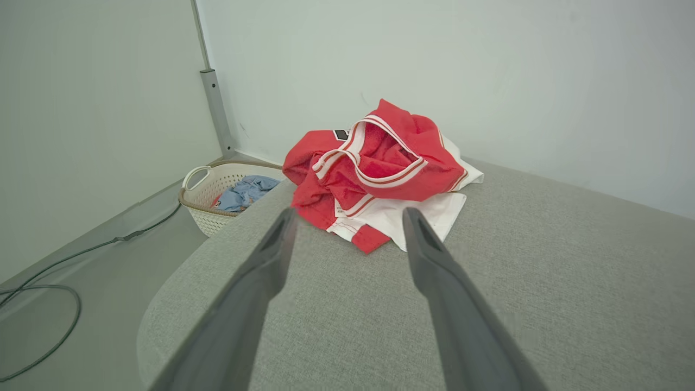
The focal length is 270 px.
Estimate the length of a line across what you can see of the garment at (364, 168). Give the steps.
True size ≈ 21.5 cm
Edge pixels: (308, 132), (453, 224)
Size in the image = √((453 - 308)² + (224 - 132)²) = 172 px
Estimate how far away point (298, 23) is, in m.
0.654
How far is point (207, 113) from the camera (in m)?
0.858
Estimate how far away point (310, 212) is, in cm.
31.9
